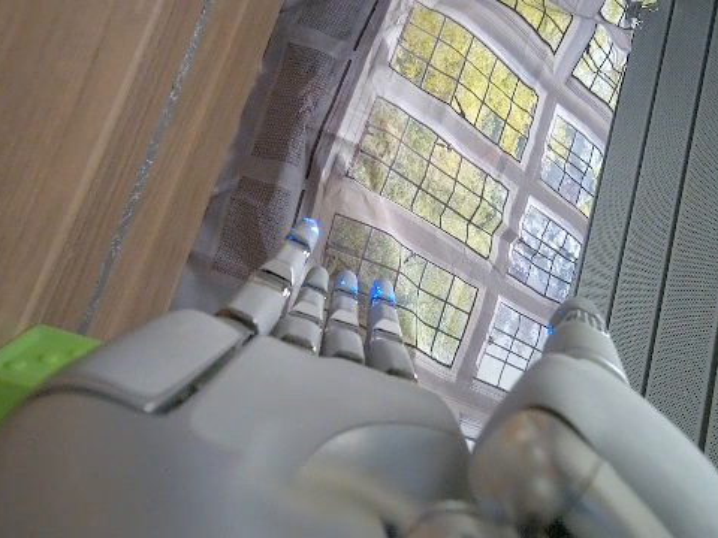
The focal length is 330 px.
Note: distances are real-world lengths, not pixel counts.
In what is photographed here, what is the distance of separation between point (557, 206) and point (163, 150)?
0.79m

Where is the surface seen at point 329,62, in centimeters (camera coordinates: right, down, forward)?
(-5.2, -35.3, 63.0)

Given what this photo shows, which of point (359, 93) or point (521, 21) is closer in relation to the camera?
point (359, 93)

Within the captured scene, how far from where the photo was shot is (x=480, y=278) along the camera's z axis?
27.52 inches

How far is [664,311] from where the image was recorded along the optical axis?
123.9 centimetres

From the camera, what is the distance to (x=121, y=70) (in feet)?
0.88

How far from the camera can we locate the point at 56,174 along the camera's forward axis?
237mm

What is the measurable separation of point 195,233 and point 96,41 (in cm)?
38.2

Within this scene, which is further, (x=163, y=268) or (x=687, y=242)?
(x=687, y=242)

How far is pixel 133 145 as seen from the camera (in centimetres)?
31.8

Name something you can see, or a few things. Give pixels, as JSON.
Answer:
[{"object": "green block", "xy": [24, 378]}]

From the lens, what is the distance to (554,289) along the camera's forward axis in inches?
30.73

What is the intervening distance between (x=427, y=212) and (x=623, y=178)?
159.3cm

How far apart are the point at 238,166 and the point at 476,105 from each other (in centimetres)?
49.5

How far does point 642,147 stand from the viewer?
62.35 inches

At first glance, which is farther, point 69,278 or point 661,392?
point 661,392

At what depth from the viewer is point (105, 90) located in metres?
0.26

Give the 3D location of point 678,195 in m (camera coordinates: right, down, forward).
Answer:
(1.358, -0.290, 1.335)
